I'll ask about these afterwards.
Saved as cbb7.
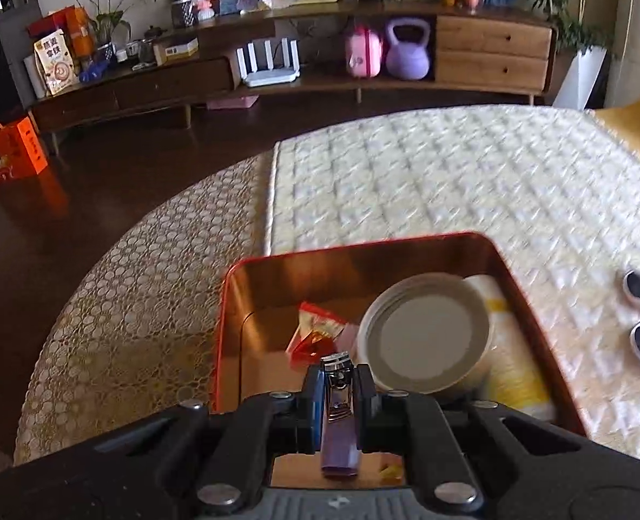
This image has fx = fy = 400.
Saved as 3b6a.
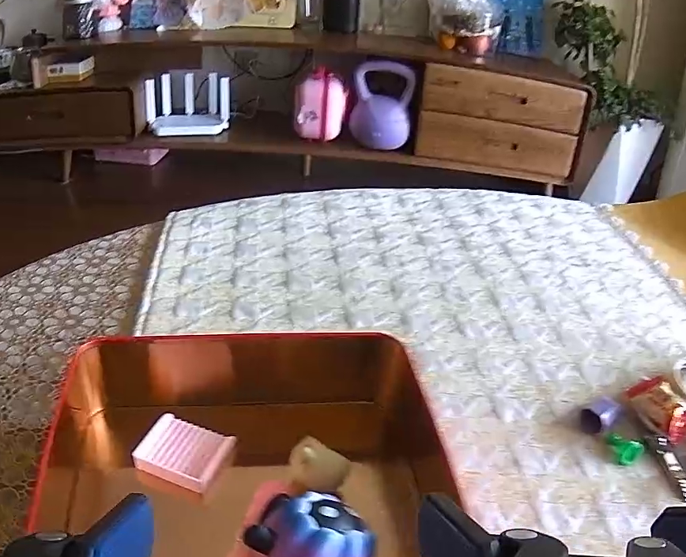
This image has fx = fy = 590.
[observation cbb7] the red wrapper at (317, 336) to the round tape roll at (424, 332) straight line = 6.9 cm
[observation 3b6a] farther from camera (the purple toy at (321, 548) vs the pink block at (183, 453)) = the pink block
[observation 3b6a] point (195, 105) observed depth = 181.7 cm
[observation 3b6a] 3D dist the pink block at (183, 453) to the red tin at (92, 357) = 7.3 cm
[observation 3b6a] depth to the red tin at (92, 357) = 29.8 cm
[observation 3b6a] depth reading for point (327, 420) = 34.3 cm
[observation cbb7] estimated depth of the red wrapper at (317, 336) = 25.1 cm
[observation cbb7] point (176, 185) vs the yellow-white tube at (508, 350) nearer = the yellow-white tube at (508, 350)
